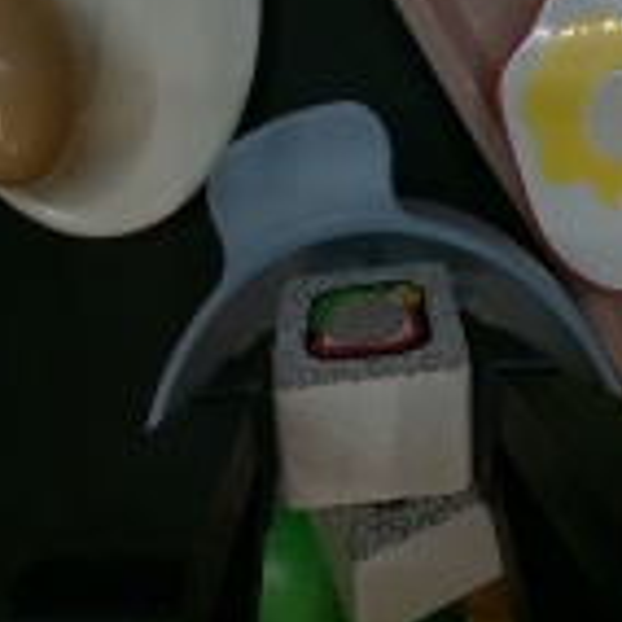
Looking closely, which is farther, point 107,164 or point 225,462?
point 107,164

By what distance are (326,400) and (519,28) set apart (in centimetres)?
10.8

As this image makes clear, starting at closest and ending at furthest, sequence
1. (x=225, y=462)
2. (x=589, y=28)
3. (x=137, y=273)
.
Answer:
(x=225, y=462)
(x=589, y=28)
(x=137, y=273)

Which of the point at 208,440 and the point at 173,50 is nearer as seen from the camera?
the point at 208,440

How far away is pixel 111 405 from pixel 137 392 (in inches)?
0.42

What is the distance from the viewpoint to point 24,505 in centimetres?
25.7

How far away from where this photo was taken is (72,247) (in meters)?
0.225

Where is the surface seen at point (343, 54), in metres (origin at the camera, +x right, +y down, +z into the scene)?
(0.010, -0.055, 0.197)

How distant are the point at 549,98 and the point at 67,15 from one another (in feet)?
0.446

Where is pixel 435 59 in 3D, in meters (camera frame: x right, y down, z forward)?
(0.033, -0.050, 0.178)

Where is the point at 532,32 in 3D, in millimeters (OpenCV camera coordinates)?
(54, -51, 165)

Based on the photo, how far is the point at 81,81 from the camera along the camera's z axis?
0.190 metres

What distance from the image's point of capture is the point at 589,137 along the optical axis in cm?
16.6

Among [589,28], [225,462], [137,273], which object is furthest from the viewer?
[137,273]

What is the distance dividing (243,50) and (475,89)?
0.064 metres

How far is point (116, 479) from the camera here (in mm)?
92

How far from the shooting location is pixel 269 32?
0.649 feet

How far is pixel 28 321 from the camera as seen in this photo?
235 millimetres

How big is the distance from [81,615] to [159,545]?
0.010 metres

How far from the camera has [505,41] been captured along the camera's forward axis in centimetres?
18.4

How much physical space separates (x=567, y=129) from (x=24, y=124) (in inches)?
5.40

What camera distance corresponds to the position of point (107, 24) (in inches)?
7.81
